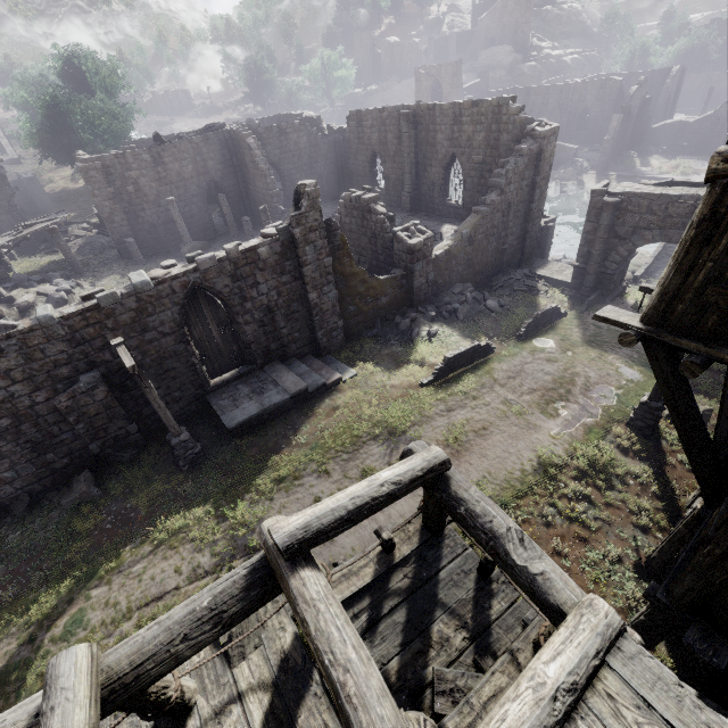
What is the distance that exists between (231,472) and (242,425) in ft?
5.50

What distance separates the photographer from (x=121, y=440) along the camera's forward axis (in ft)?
40.4

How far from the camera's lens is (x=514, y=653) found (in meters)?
5.33

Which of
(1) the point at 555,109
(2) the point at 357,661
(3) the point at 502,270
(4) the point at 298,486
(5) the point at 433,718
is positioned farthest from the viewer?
(1) the point at 555,109

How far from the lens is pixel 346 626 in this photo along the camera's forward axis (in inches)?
131

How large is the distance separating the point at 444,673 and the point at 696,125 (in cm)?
6255

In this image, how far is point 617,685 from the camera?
3104 millimetres

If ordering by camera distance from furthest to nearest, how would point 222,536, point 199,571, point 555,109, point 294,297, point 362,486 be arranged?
point 555,109, point 294,297, point 222,536, point 199,571, point 362,486

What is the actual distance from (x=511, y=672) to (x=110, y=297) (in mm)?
12450

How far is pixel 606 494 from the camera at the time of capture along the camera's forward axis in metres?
9.94

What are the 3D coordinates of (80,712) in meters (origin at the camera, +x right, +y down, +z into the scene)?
(-2.44, 3.00, 3.13)

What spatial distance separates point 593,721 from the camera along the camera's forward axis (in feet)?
9.49

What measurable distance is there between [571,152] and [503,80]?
4133 centimetres

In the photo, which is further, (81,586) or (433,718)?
(81,586)

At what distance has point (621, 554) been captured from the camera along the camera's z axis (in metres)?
8.66

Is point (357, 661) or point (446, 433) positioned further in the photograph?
point (446, 433)

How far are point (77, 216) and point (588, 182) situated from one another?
2196 inches

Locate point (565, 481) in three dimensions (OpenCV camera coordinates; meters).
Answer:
(5.75, 3.35, 10.37)

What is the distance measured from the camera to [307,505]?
10.2 metres

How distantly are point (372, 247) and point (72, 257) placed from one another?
18.9 meters

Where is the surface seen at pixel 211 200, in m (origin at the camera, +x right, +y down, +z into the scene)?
(-15.68, -16.73, 37.31)

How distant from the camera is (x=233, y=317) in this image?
13320 mm

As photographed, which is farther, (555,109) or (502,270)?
(555,109)
